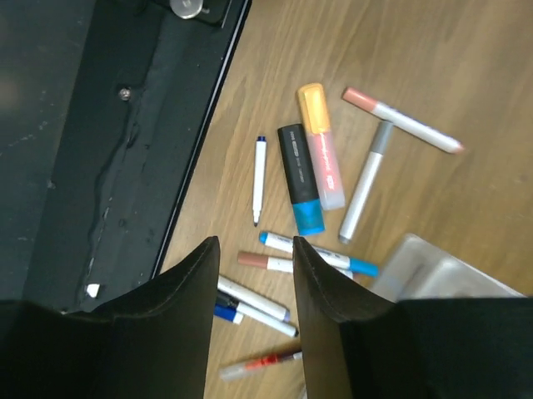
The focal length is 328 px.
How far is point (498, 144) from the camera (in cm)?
31.2
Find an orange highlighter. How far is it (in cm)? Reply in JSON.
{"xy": [321, 158], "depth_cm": 30.4}
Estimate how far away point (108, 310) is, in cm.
7.2
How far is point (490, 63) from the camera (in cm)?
30.0
